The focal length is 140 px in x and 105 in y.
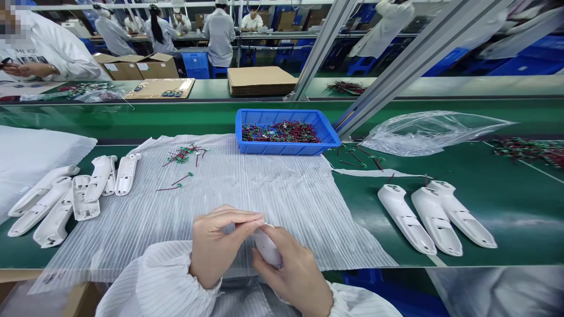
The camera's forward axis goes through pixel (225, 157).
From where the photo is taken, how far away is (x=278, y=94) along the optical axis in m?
0.668

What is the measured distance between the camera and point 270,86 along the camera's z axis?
62.5 centimetres

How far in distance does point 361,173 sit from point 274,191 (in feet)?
0.755

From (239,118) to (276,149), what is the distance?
14.9 centimetres

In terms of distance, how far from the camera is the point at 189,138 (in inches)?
16.16

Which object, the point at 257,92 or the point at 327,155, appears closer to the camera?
the point at 327,155

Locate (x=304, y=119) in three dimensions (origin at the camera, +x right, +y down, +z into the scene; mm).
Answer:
(243, -155, 430)

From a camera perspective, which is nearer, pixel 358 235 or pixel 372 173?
pixel 358 235

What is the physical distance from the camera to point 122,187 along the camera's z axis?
314 mm

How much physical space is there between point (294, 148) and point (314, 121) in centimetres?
15.7

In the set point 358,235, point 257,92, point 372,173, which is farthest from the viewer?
point 257,92

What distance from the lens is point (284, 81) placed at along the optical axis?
61.7 cm

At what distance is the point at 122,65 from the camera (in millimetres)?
1353

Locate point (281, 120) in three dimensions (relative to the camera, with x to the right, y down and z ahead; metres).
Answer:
(0.175, -0.153, 0.435)

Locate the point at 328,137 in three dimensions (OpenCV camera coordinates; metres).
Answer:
(0.261, -0.066, 0.351)

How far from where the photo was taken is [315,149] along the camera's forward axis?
0.348 metres

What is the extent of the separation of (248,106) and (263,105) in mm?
70

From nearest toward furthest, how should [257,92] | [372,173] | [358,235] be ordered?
[358,235], [372,173], [257,92]

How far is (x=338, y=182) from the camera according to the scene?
1.054 feet

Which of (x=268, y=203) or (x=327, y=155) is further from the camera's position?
(x=327, y=155)

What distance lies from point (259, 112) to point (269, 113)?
3.0 centimetres

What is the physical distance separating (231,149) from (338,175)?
277 mm

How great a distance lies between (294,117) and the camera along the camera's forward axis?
428 millimetres
